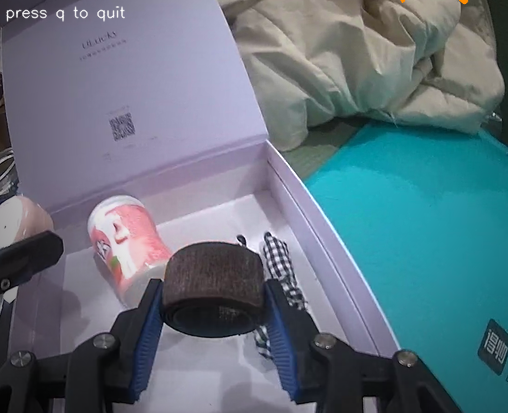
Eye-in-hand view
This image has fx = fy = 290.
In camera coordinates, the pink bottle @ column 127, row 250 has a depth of 17.5 cm.
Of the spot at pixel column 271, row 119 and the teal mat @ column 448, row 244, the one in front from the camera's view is the teal mat @ column 448, row 244.
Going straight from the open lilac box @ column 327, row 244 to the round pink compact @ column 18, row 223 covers 17.6 cm.
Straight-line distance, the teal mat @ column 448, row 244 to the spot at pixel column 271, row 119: 21.4 cm.
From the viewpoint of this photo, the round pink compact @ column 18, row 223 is 10.6 cm away.
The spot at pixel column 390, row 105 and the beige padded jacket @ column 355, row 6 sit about 12.1 cm from each other.
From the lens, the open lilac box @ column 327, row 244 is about 17.4 cm away.
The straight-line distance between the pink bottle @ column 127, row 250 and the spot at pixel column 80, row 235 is 9.2 cm.
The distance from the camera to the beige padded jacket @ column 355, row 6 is 23.4 cm.
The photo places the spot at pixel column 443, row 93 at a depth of 28.6 cm.
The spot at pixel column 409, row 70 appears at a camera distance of 24.9 cm.
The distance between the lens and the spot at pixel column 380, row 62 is 23.9 cm.
